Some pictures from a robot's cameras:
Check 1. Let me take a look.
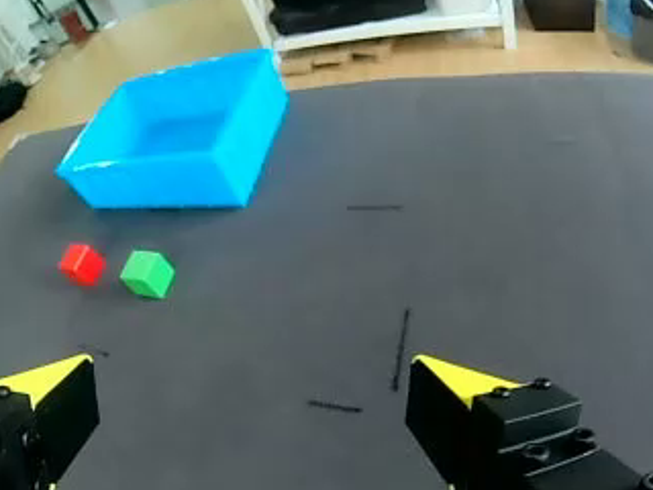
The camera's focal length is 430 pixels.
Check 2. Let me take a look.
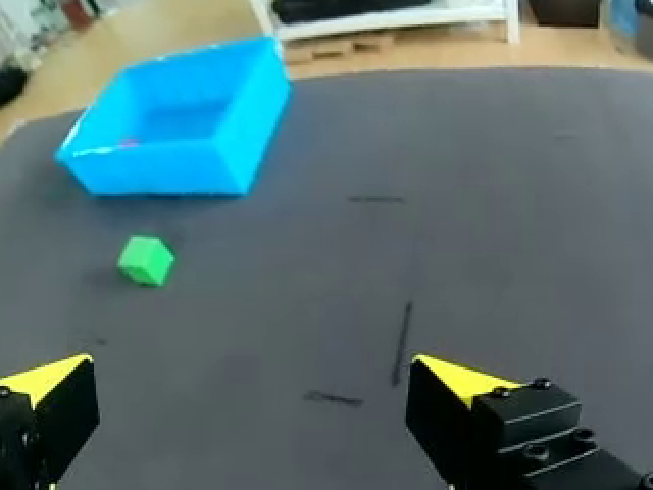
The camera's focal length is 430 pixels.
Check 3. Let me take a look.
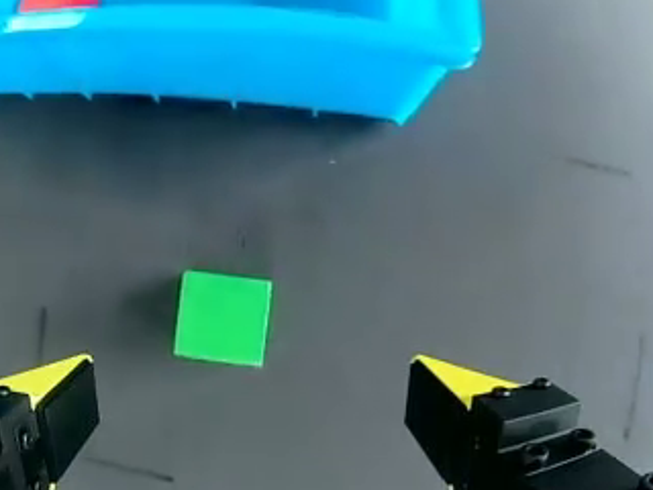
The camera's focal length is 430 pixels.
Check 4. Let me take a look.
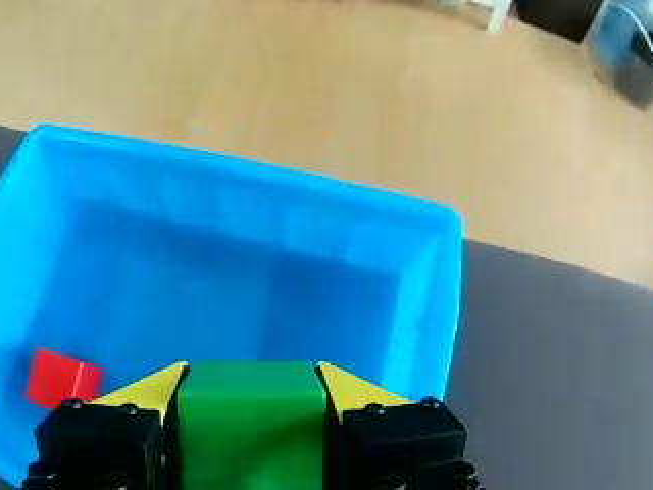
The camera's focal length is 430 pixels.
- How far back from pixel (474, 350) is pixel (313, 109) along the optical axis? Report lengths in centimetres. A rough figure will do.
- approx. 94cm
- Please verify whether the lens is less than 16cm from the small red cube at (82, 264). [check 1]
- nope
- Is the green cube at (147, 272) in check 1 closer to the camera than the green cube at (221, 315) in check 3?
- nope
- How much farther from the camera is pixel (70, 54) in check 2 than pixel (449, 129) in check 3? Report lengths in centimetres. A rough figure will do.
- 282cm
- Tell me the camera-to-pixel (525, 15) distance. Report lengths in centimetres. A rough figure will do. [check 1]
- approx. 168cm
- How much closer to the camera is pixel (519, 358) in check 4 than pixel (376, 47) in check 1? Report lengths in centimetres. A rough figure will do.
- 151cm
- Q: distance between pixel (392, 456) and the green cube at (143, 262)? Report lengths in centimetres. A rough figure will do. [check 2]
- approx. 24cm
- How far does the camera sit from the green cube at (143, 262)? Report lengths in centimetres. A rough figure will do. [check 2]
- approx. 34cm
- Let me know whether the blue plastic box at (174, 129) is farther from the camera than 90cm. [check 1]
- nope
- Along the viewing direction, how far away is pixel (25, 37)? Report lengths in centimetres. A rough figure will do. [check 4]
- approx. 125cm
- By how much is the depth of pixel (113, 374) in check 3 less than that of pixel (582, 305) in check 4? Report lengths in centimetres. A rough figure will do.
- 9cm
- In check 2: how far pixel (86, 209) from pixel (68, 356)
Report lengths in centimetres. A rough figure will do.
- approx. 19cm
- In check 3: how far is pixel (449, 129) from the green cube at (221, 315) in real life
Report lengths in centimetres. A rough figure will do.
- approx. 13cm
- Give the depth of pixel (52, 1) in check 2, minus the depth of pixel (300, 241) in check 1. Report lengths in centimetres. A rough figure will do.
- 297cm
